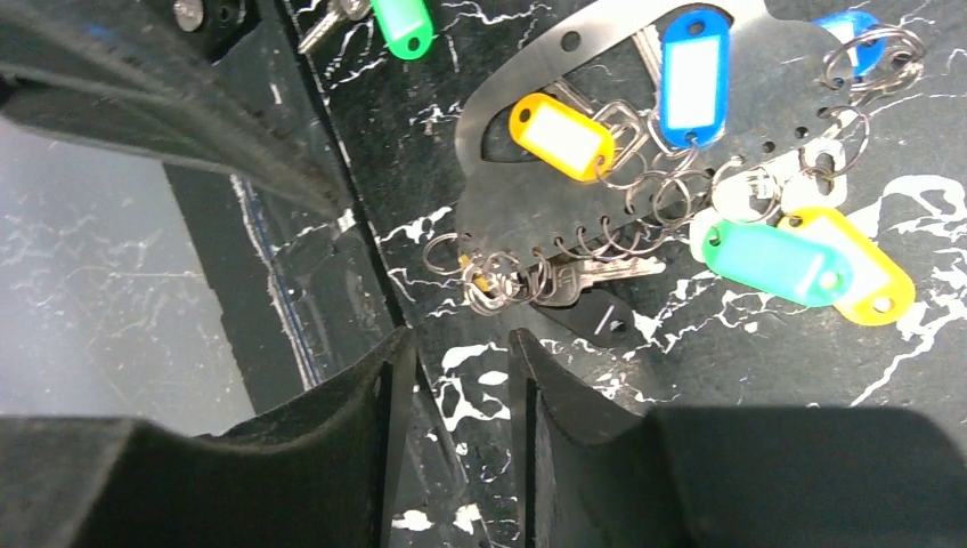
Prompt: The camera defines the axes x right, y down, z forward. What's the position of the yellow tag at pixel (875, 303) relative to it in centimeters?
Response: (13.4, 0.8, 16.7)

